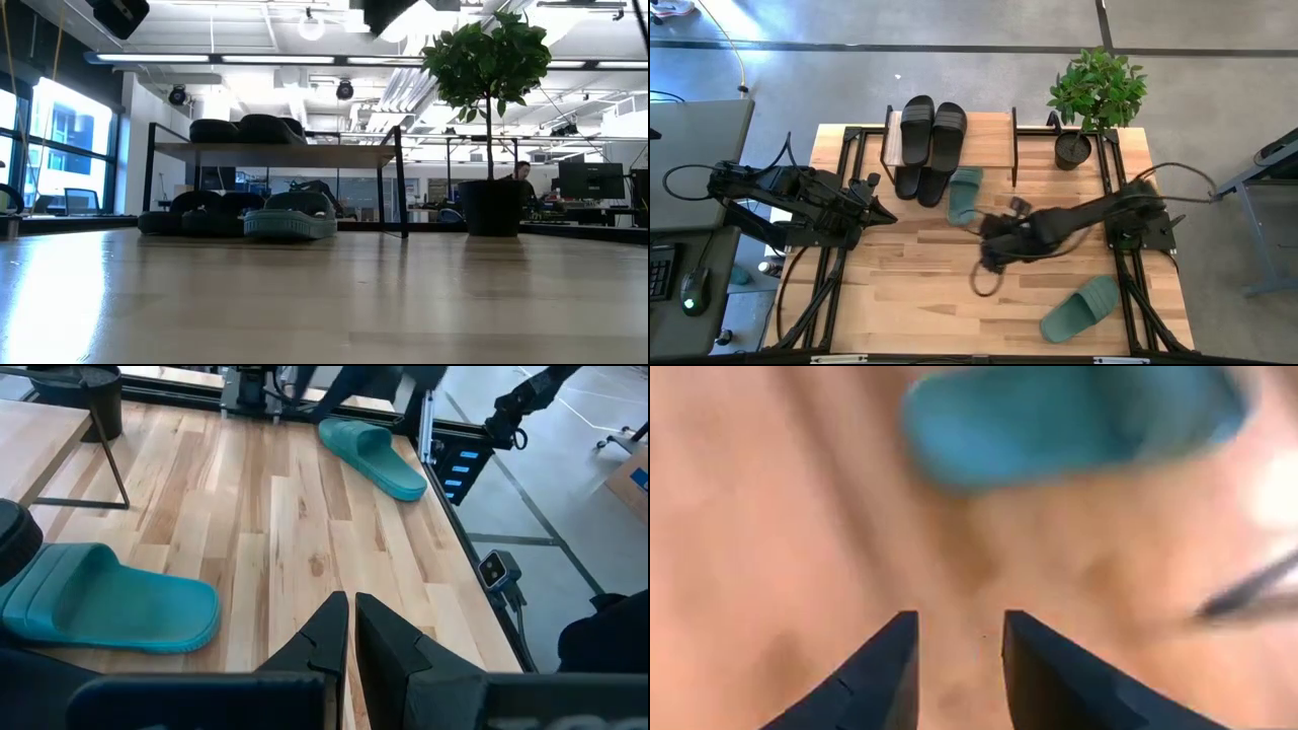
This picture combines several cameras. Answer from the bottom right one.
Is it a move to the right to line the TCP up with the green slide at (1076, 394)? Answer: Yes
